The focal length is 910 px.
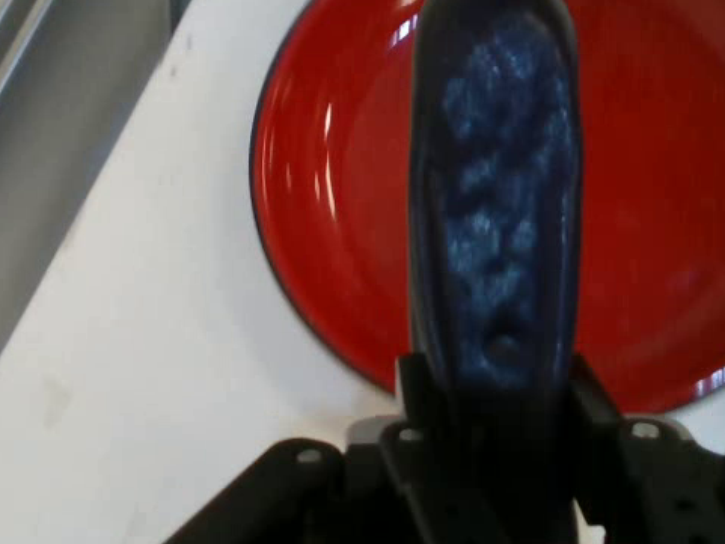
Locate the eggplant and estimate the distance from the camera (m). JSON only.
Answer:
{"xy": [496, 187], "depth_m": 0.155}

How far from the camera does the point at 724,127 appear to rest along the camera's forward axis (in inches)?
15.40

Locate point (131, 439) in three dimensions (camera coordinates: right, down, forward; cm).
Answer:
(-10.8, 7.8, 42.6)

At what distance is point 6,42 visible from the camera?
1.635ft

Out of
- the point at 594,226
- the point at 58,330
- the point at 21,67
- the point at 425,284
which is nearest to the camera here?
the point at 425,284

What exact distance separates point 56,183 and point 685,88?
0.398 metres

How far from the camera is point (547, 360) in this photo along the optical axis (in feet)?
0.523

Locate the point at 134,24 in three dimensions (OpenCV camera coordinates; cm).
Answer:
(-15.5, -16.9, 61.3)

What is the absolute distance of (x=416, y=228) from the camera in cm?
16.2

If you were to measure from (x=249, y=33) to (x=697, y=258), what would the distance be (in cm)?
23.8

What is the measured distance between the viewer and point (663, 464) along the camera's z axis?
0.407 feet

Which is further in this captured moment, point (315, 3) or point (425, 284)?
point (315, 3)

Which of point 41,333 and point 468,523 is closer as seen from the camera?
point 468,523

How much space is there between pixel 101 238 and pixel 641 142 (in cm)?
25.9

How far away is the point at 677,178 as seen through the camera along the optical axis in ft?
1.284

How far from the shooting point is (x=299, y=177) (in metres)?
0.416

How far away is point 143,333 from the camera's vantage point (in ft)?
1.429

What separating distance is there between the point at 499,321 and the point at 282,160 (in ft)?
0.874
